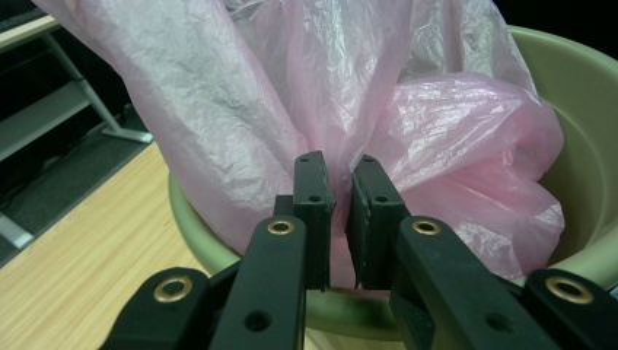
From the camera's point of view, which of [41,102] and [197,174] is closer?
[197,174]

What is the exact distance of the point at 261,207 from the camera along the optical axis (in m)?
0.11

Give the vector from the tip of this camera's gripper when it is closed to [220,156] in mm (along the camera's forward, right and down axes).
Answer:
(-1, -41, -13)

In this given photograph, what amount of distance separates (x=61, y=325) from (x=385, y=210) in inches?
15.94

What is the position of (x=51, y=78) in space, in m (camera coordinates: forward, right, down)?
(1.747, -1.429, -0.540)

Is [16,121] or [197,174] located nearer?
[197,174]

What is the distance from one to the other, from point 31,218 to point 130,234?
1.62 metres

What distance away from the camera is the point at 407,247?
68mm

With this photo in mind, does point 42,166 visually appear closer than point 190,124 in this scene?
No

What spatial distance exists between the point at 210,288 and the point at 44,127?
2.14m

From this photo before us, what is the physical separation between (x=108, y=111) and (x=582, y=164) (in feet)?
7.83

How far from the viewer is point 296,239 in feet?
0.22

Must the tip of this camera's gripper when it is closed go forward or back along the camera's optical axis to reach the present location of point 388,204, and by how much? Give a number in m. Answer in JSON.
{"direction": "back", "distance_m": 0.035}

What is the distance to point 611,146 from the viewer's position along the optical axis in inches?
5.40

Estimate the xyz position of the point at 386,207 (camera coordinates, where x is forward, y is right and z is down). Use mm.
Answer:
(77, 19, 8)

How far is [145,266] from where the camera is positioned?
36.7cm

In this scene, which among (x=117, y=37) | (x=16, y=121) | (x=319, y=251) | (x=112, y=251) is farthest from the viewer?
(x=16, y=121)

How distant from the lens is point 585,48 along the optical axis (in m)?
0.15

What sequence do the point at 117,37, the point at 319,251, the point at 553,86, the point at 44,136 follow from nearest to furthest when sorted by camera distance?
the point at 319,251 → the point at 117,37 → the point at 553,86 → the point at 44,136

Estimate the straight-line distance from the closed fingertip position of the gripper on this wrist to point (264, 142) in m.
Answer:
0.03

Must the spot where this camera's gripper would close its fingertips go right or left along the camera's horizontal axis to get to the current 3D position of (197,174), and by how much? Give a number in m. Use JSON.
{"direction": "left", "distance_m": 0.050}

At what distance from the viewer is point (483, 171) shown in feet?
0.41

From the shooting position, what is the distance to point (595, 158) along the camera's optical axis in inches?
5.77

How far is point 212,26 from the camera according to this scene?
0.395 ft

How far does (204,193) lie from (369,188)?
0.06 m

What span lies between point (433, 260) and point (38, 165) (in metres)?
2.37

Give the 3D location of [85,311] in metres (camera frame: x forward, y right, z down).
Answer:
(0.337, -0.240, 0.148)
